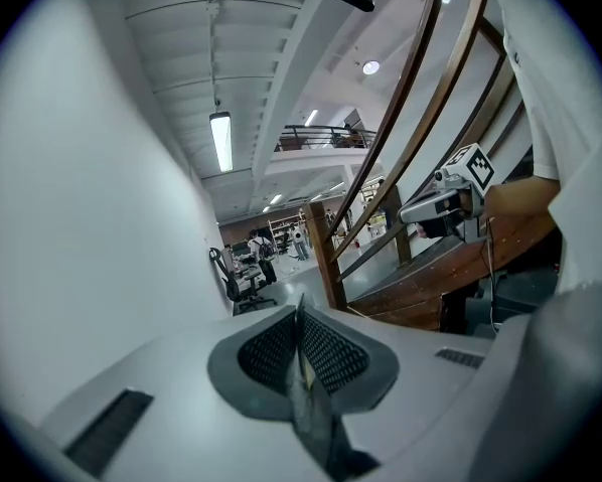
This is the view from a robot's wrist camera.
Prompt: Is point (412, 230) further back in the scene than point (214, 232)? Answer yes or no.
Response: No

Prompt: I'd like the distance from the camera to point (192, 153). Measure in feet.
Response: 5.7 feet

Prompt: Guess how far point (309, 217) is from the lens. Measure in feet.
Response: 4.9 feet

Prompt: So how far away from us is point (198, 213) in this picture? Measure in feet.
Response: 6.4 feet

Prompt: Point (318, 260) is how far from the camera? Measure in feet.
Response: 5.2 feet

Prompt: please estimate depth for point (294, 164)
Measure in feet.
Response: 11.0 feet

